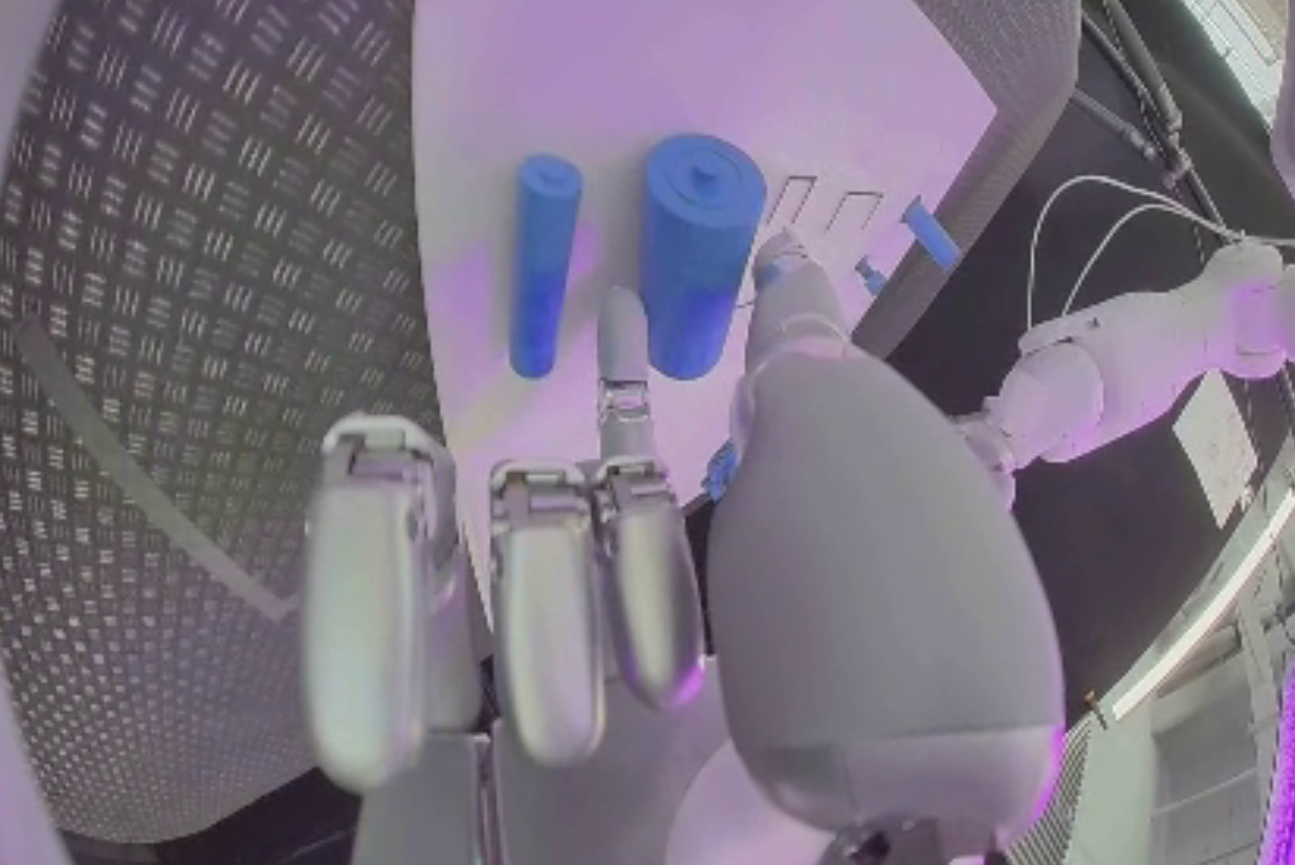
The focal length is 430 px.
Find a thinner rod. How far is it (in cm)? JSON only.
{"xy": [542, 262], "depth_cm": 9.1}
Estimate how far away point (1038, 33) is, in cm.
22.1
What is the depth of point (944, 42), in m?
0.164
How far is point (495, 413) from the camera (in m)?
0.138
